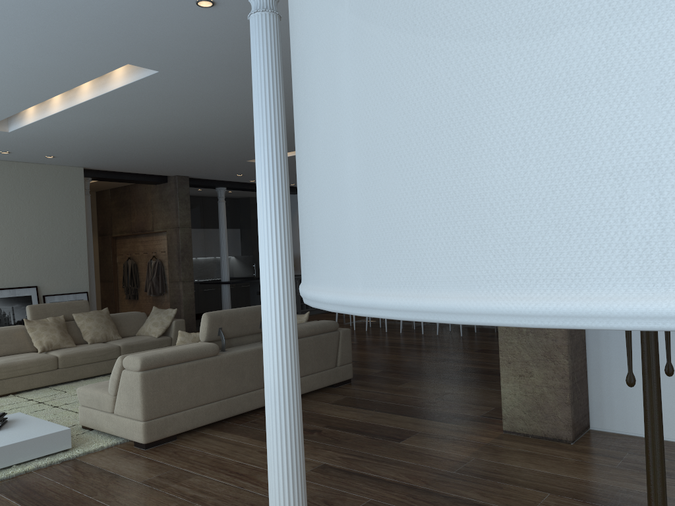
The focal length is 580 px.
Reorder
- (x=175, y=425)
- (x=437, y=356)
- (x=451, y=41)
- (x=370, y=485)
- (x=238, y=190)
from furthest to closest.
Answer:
(x=238, y=190)
(x=437, y=356)
(x=175, y=425)
(x=370, y=485)
(x=451, y=41)

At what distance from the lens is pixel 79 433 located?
484cm

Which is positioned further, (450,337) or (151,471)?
(450,337)

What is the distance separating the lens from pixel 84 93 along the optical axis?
223 inches

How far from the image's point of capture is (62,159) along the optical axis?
869 centimetres

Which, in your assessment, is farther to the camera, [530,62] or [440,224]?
[440,224]

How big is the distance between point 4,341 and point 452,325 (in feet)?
23.1

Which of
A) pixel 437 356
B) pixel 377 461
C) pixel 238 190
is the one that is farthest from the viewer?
pixel 238 190

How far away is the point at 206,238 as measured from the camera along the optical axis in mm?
14625

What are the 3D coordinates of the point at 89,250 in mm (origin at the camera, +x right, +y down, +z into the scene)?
(-4192, -50, 9899)

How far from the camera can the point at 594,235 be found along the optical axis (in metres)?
0.29

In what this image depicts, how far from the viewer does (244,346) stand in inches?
211

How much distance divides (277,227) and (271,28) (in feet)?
3.21

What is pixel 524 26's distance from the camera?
1.02ft

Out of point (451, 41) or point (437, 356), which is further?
point (437, 356)

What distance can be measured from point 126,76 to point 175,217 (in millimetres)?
5861

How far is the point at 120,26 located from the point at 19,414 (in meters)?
3.27

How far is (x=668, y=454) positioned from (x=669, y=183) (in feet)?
13.9

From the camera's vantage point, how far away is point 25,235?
343 inches

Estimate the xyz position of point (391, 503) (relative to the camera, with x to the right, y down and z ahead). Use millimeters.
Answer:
(302, 1394, 3250)

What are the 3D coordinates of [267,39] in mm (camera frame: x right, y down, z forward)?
(-340, -1043, 2858)

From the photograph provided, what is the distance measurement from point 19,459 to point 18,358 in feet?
9.37

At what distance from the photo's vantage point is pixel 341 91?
418 mm
